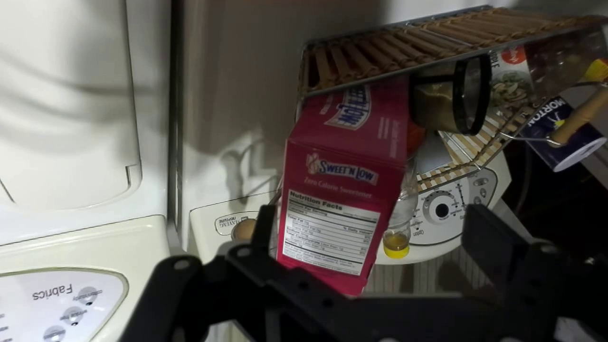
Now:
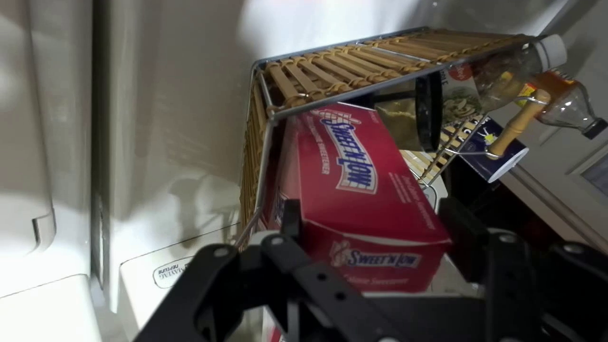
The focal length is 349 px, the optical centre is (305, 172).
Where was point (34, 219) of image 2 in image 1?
[126, 166]
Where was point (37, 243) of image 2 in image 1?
[128, 185]
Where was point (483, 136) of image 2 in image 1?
[554, 121]
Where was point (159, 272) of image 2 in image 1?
[220, 222]
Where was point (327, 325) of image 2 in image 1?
on the gripper
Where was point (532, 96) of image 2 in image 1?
[604, 82]
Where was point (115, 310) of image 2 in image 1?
[185, 250]
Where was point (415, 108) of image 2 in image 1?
[452, 91]
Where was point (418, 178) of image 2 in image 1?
[470, 161]
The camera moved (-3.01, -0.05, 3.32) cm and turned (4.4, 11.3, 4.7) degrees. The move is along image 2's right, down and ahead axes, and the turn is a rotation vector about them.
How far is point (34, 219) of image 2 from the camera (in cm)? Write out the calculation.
Match in image 1: (126, 166)
Lens distortion: small
Without the rotation = (126, 166) rotated by (-4.4, -11.3, -4.7) degrees = (28, 214)
Shift in x = 28 - 34 = -6 px, too small to triangulate
Depth: about 25.7 cm
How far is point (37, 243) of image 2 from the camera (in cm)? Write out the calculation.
Match in image 1: (128, 185)
Lens distortion: small
Without the rotation = (128, 185) rotated by (-4.4, -11.3, -4.7) degrees = (32, 235)
Shift in y = 235 - 243 = -8 px, too small to triangulate
Depth: about 27.6 cm
